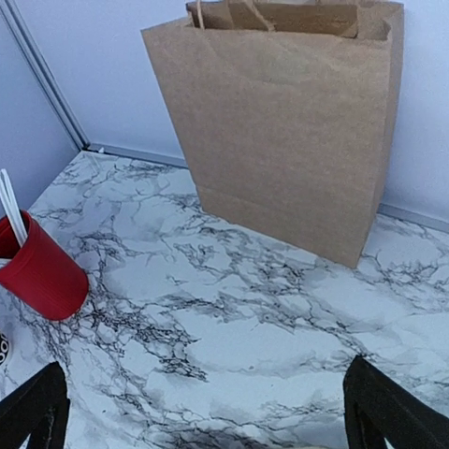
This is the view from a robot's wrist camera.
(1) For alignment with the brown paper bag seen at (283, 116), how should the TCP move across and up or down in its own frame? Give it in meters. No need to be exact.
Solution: 0.07 meters to the right, then 0.05 meters up.
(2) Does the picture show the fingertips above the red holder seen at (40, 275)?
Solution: No.
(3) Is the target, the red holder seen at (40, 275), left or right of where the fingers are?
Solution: Left.
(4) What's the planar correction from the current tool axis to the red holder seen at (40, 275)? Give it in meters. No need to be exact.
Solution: 0.22 meters to the left, then 0.15 meters down.
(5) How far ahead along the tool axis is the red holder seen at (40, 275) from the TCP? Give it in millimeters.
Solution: 264 millimeters.
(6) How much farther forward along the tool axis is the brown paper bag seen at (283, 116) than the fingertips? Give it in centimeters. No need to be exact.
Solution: 23 centimeters.
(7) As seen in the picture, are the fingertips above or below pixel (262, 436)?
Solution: Above.
